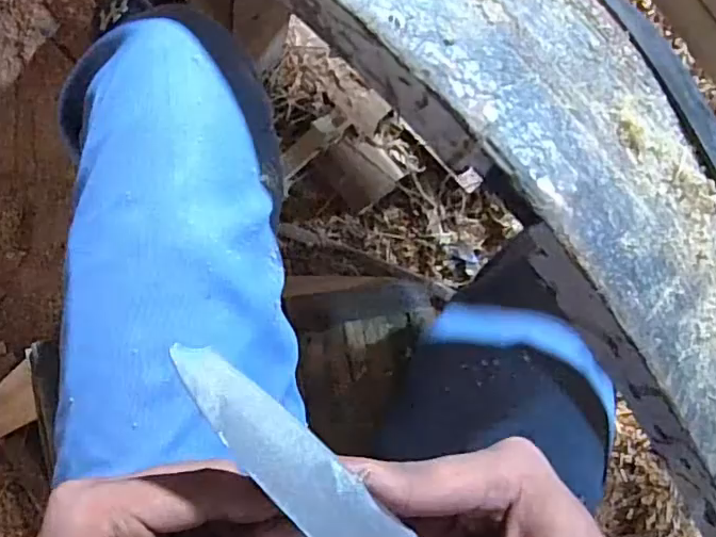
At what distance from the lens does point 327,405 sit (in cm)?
53.5

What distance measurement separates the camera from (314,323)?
545 mm

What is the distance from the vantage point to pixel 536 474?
0.701 ft

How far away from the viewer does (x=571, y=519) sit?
209 mm

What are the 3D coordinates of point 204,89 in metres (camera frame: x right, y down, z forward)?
(-0.080, -0.101, 0.349)

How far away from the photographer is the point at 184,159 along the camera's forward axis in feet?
1.101

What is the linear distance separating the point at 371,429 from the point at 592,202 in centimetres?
29.7

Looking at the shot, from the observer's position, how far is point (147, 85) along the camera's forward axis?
13.32 inches

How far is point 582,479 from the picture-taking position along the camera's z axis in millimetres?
473

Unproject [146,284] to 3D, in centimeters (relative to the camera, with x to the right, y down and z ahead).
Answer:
(-10.5, 0.7, 31.7)

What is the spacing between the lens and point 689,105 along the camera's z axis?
0.341 meters

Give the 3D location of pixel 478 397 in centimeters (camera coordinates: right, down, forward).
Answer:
(9.1, 9.2, 47.6)

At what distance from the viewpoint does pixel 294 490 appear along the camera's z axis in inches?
7.34
